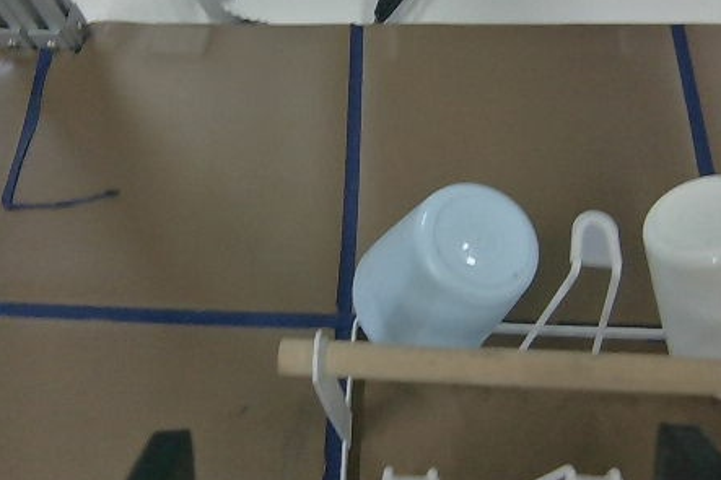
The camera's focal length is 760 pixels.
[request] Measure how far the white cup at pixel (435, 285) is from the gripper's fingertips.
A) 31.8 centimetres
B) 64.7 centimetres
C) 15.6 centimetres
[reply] C) 15.6 centimetres
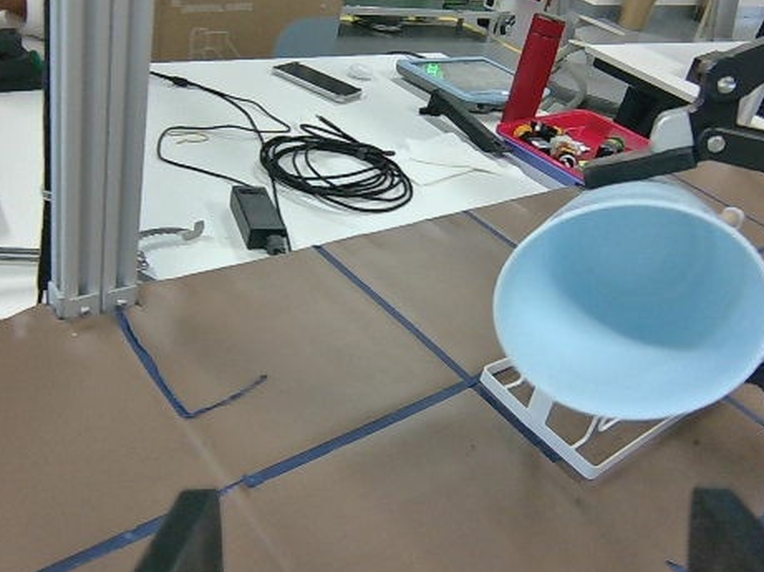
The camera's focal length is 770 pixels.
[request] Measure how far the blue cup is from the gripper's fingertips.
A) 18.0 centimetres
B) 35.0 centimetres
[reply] A) 18.0 centimetres
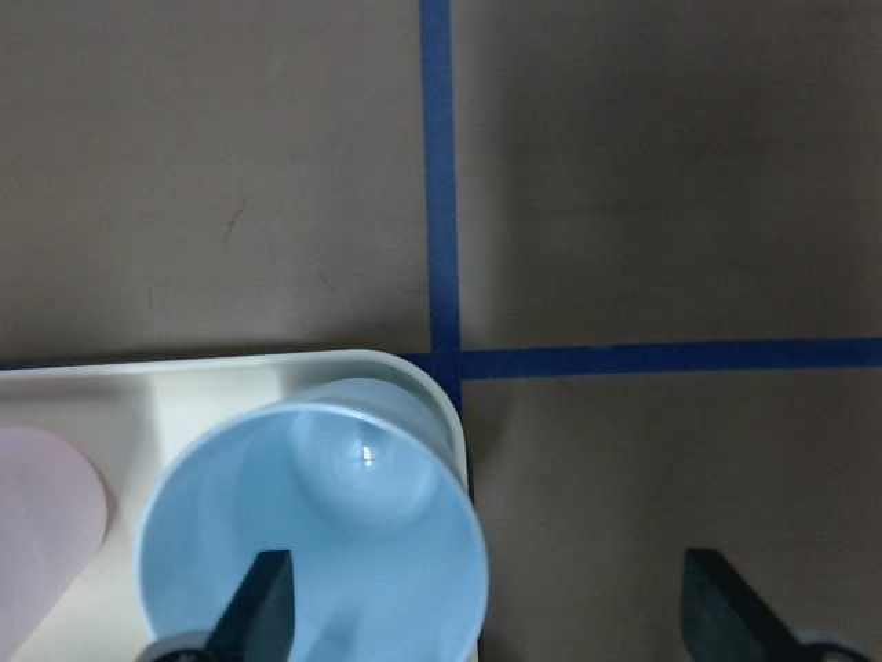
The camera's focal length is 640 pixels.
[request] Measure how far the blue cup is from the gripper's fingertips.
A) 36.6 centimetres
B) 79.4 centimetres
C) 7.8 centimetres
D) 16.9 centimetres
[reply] C) 7.8 centimetres
